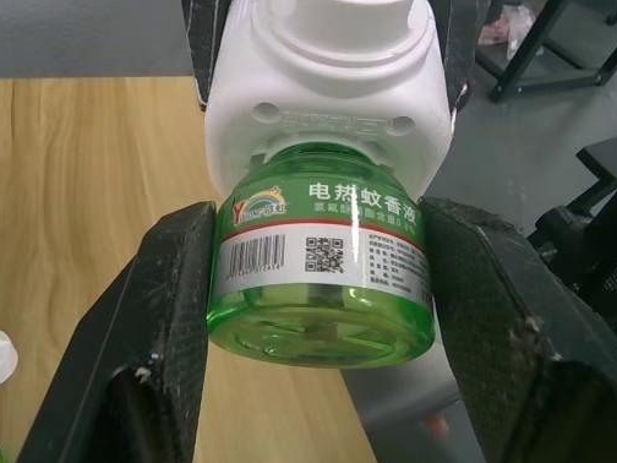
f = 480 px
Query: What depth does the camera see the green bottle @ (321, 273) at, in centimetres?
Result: 7.4
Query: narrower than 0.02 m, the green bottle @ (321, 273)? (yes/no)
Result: no
